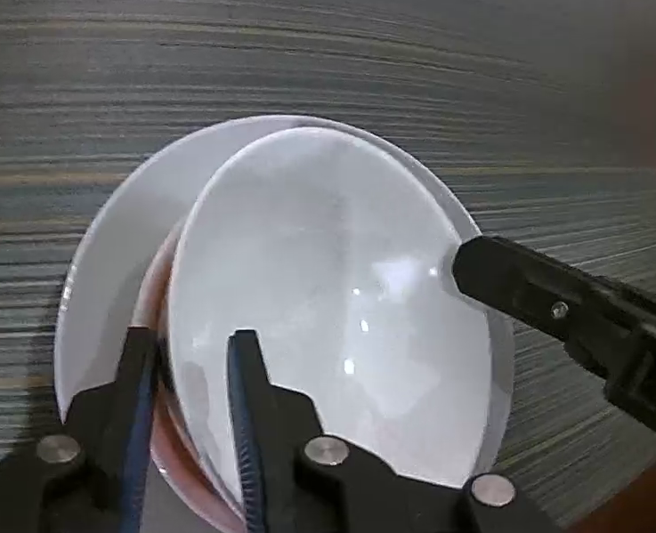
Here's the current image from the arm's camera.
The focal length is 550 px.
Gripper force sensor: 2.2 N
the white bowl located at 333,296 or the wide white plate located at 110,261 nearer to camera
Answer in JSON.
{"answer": "wide white plate"}
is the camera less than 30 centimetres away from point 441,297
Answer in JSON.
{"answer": true}
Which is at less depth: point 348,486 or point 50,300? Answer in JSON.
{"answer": "point 348,486"}
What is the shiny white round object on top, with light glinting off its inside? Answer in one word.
Bowl
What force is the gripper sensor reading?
2.2 N
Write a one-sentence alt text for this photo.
Black robot grippers reach around a stack of white and pink dishes on a grey streaked surface.
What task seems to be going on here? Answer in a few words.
Stacking or unstacking dishes
